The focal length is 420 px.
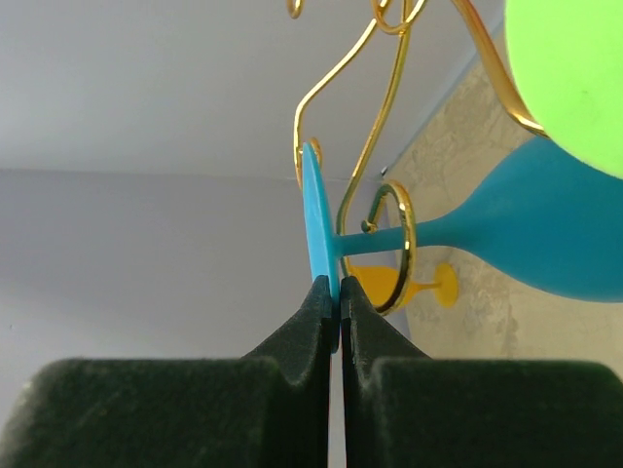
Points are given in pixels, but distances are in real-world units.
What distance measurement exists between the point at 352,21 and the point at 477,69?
7.72 inches

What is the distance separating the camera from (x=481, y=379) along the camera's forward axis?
32mm

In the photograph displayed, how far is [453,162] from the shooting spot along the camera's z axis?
0.665m

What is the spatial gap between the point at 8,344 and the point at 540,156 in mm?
820

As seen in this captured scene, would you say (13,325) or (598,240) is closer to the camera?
(598,240)

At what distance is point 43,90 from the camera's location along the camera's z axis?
2.102 ft

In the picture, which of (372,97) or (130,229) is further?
(130,229)

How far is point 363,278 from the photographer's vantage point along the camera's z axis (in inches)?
24.69

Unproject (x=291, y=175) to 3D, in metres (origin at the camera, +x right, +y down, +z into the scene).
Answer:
(-0.042, -0.125, 0.925)

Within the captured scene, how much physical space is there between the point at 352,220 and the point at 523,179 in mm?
786

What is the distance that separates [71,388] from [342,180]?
939 millimetres

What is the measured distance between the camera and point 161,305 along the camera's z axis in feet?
2.542

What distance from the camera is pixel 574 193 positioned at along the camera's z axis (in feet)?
0.432

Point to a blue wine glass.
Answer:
[583, 249]

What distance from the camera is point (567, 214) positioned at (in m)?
0.133

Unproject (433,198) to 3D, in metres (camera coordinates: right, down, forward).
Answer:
(0.213, -0.062, 0.724)

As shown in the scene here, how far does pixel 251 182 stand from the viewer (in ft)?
2.992

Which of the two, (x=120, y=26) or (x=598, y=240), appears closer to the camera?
(x=598, y=240)
